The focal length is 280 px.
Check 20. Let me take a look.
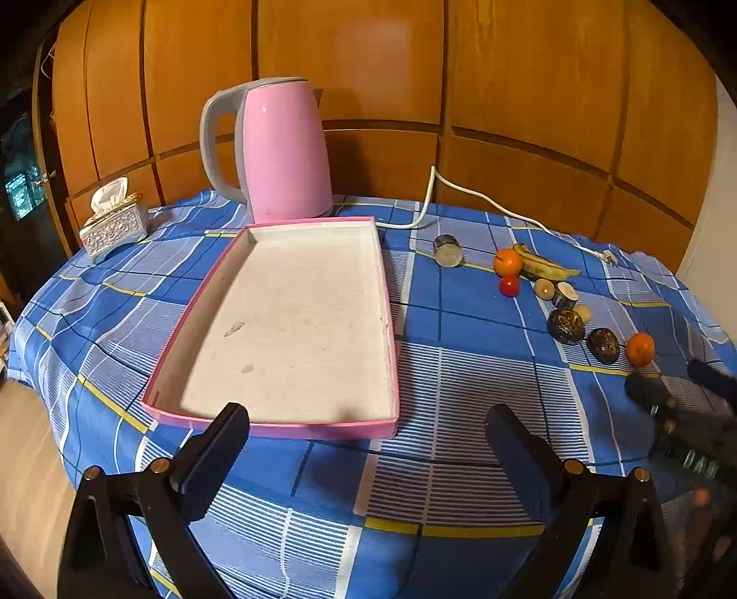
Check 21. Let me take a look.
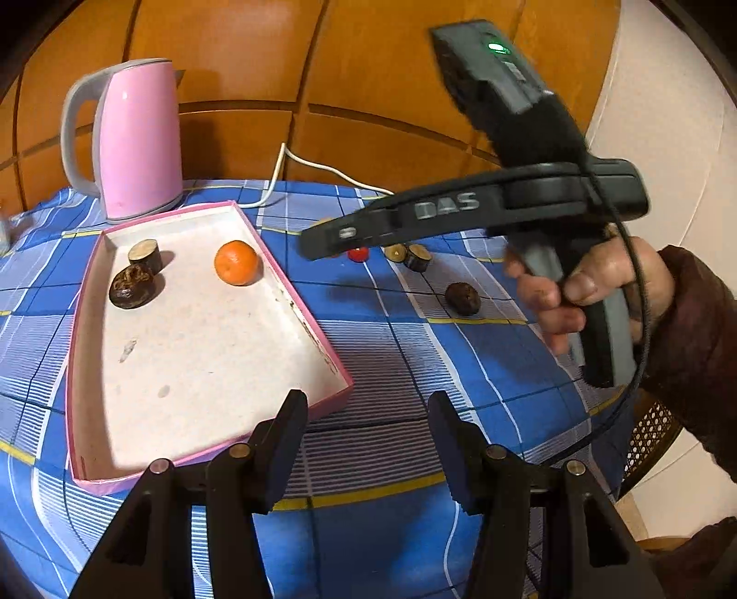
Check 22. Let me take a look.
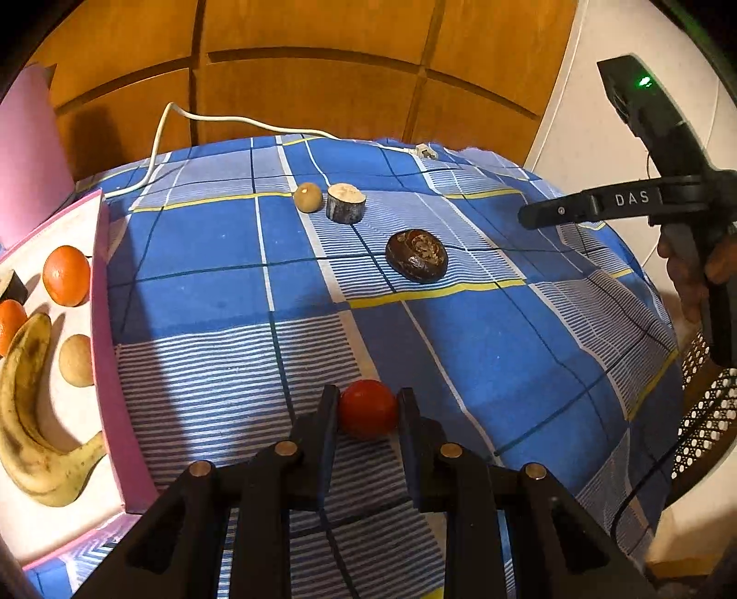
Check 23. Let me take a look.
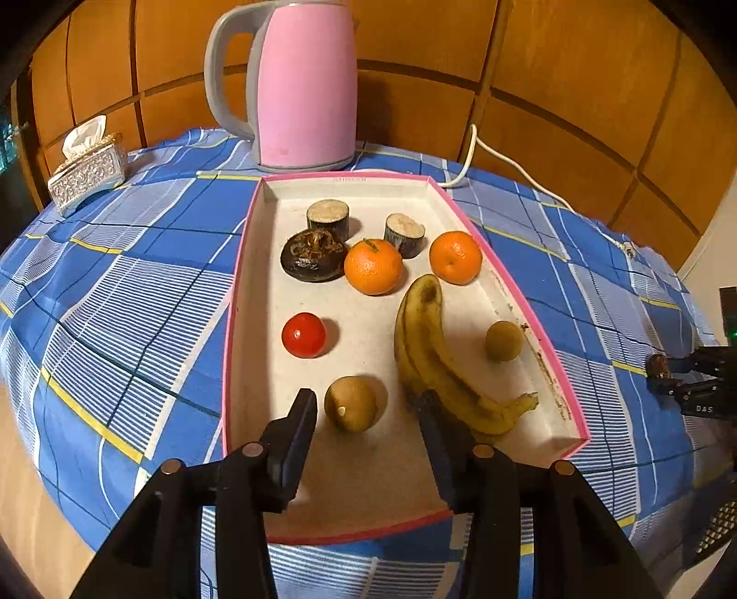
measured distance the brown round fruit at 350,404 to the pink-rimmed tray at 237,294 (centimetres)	9.4
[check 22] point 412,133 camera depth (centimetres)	46.5
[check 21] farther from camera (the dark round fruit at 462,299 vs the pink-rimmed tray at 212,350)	dark round fruit
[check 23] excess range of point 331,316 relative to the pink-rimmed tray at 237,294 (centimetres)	2.8
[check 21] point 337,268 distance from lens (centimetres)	31.9
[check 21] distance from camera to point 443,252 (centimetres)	43.5
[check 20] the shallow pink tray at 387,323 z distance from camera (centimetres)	22.7
